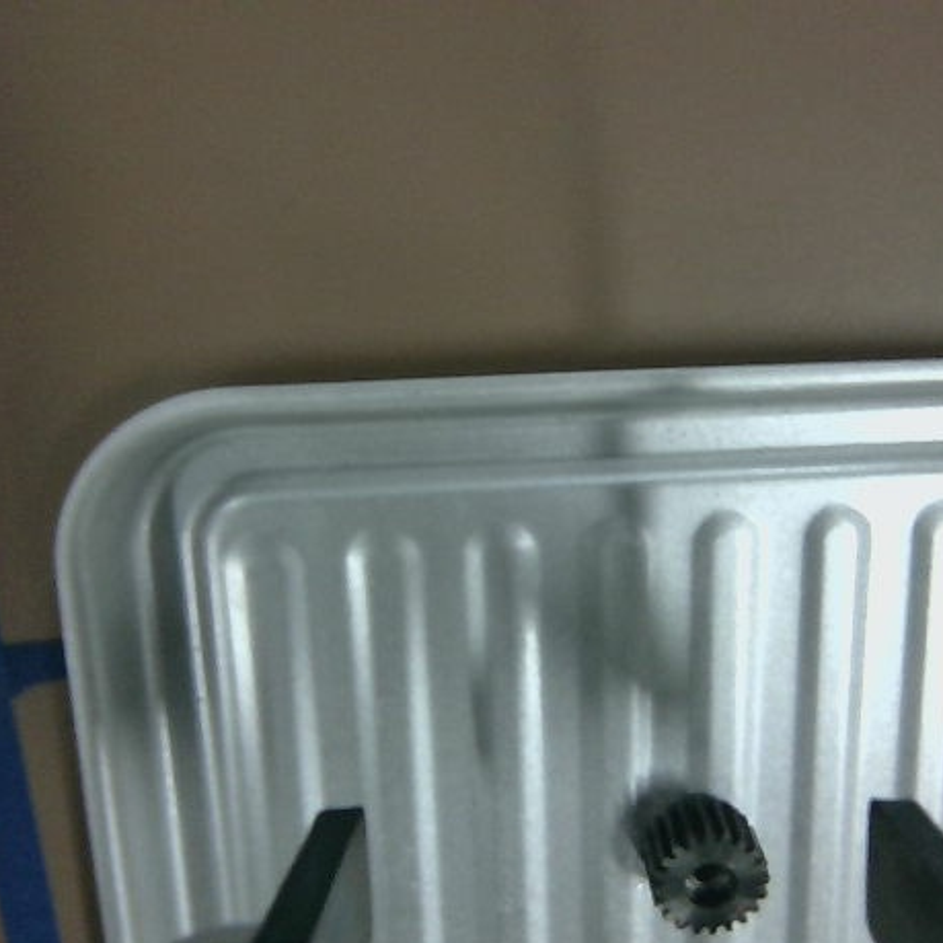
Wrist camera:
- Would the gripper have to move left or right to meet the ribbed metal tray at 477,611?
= left
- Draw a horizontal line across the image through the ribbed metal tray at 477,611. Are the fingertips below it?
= yes
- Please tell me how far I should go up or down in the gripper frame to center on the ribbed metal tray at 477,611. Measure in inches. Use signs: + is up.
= 1.4
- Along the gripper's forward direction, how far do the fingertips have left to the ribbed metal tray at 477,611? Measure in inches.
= 0.5
